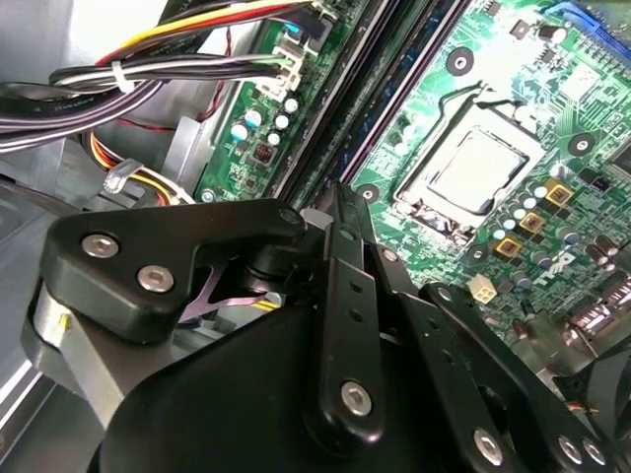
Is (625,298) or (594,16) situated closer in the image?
(594,16)

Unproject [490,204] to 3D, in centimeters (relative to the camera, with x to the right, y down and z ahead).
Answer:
(9.1, -1.5, 20.2)

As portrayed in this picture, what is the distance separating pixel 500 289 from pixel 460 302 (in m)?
0.13

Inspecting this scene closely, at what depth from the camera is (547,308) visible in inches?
9.65

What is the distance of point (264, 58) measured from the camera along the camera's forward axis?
145 mm

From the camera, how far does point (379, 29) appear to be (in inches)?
6.36

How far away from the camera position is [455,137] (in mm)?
185

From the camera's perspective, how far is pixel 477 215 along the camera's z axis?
20.6cm

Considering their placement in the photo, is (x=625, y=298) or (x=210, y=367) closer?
(x=210, y=367)

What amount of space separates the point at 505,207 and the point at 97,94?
0.20 m

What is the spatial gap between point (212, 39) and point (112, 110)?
6.9 centimetres

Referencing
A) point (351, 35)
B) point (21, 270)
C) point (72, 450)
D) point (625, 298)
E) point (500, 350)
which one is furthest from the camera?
point (625, 298)

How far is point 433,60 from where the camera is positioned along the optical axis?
0.559 ft

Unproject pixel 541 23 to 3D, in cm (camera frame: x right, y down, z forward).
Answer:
(9.5, -8.9, 16.2)

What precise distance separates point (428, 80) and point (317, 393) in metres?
0.16

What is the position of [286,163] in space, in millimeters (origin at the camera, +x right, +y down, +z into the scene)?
(-13, -34, 185)

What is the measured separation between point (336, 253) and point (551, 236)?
0.17 m

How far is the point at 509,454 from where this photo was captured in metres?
0.07

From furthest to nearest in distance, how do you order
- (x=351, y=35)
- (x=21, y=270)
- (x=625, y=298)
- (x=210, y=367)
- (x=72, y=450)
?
(x=625, y=298), (x=72, y=450), (x=351, y=35), (x=21, y=270), (x=210, y=367)

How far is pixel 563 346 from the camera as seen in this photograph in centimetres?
22.3

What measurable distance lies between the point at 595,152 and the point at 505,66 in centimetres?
6.6

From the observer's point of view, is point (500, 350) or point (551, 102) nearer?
point (500, 350)

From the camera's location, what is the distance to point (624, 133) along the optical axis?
0.607 feet
